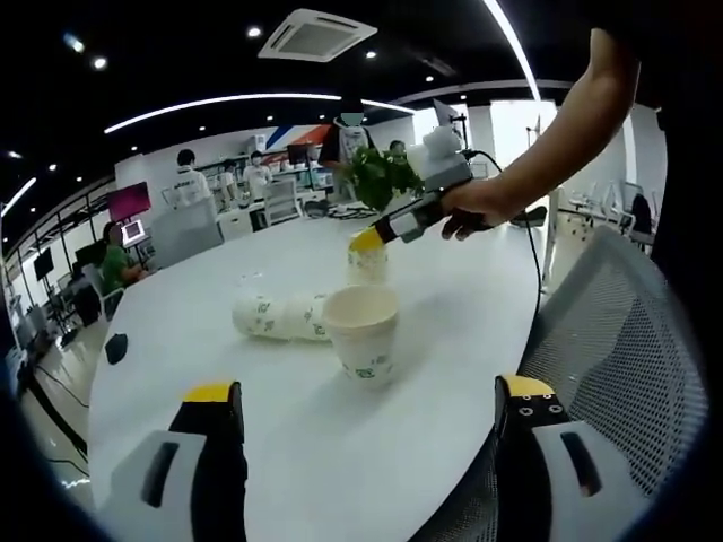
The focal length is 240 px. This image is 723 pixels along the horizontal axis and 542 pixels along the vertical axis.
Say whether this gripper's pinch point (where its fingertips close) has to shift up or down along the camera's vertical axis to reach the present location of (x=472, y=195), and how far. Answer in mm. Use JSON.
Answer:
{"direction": "up", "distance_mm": 141}

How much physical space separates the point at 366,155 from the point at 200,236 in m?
1.190

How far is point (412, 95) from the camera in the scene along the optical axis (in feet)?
14.757

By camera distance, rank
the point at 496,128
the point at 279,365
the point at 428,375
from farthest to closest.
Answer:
1. the point at 496,128
2. the point at 279,365
3. the point at 428,375

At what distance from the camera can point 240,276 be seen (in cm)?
59.9

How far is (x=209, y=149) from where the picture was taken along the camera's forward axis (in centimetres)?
381.5

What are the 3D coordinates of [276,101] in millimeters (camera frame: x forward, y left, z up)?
(3927, 1964, 3651)

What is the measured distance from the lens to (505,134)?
4147 mm

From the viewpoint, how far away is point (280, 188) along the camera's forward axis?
2910mm

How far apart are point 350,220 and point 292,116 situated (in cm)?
561.5

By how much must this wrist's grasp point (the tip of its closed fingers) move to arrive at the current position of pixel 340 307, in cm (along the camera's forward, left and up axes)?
(10.9, 2.4, 1.4)

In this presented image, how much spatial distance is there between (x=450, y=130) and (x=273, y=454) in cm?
40.7

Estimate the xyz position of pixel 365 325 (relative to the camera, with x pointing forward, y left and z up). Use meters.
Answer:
(0.191, 0.002, -0.045)

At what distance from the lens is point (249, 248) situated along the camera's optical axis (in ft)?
2.816

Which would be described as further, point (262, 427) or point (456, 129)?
point (456, 129)

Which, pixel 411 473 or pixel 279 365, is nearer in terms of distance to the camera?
pixel 411 473

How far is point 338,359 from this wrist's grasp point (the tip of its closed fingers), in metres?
0.181

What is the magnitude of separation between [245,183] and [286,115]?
244.6 centimetres

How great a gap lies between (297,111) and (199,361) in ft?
20.822

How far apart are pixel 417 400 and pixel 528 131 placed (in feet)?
10.694

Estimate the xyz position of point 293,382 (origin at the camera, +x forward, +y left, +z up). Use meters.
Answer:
(0.257, 0.090, -0.135)

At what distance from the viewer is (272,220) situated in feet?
9.620

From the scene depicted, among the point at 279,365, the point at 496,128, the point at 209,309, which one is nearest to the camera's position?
the point at 279,365

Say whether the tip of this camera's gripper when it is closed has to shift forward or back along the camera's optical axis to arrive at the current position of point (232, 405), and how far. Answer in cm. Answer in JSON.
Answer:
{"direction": "back", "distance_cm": 4.9}

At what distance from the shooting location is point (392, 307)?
8.67 inches

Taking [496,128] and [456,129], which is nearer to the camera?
[456,129]

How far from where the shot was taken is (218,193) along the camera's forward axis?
4.095 m
